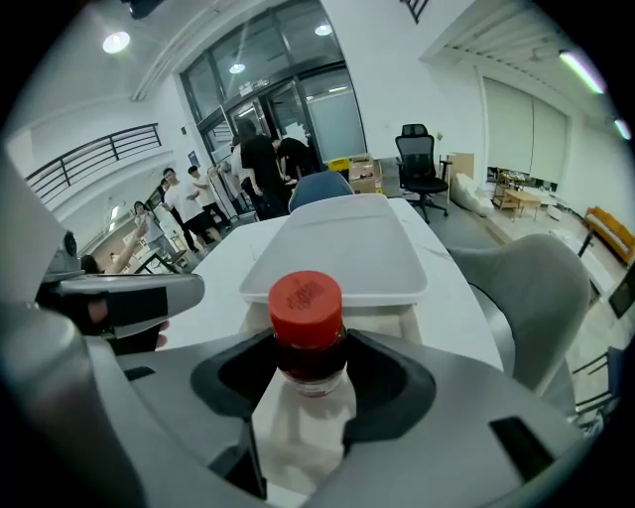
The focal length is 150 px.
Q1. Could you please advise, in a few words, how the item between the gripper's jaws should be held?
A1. Upright, with a gentle but firm grip.

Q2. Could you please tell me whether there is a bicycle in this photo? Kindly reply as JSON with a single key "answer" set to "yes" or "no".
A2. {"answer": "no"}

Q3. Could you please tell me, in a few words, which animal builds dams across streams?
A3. The beaver.

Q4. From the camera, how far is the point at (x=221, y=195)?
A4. roughly 327.8 cm

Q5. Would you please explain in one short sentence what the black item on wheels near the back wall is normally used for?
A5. It is an office chair, normally used for sitting at a desk.

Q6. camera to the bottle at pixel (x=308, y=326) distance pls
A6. roughly 10.1 cm

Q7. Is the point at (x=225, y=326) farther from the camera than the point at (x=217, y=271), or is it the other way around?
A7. the point at (x=217, y=271)

